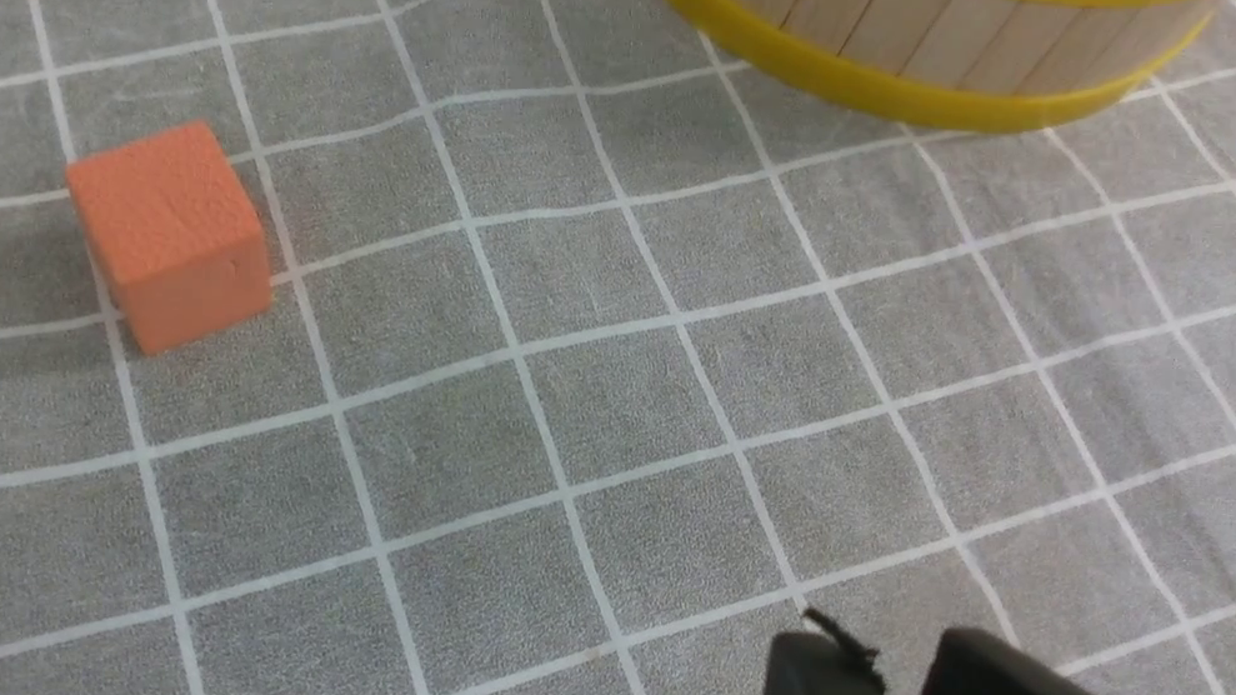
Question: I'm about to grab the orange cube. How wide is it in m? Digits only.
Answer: 0.037

